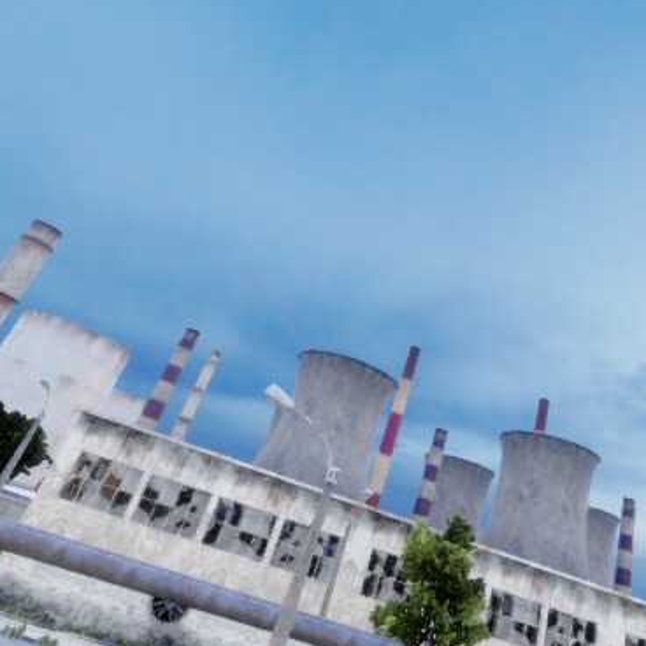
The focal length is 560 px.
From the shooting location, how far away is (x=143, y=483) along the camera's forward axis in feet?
118

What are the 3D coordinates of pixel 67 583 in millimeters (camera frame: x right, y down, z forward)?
(-12719, 13155, 34138)

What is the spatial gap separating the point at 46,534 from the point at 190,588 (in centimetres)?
436

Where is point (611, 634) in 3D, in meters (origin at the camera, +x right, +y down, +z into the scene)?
(19.24, 20.02, 37.24)

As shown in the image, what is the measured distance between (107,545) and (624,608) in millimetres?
32543

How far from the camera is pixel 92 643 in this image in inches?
1291

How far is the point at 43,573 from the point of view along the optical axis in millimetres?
34118

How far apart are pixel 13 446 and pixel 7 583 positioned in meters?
23.5

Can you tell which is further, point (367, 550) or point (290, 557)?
point (290, 557)

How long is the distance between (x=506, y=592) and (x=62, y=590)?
25538mm

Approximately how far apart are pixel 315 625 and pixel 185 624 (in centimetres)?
1994

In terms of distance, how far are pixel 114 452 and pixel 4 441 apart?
30333mm

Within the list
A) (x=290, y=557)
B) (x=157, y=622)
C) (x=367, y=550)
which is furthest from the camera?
(x=290, y=557)

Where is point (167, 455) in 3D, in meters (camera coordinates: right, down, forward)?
(-8.58, 7.40, 36.47)

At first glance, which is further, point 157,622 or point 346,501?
point 346,501

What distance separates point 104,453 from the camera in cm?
3603

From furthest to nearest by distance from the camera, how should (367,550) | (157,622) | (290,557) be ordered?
(290,557) → (367,550) → (157,622)

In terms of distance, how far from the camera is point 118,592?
1352 inches

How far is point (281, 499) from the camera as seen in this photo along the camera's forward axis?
36.7 metres

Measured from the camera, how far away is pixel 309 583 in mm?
35666

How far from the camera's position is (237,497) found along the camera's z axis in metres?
36.4

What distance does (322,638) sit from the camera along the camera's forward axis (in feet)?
56.0
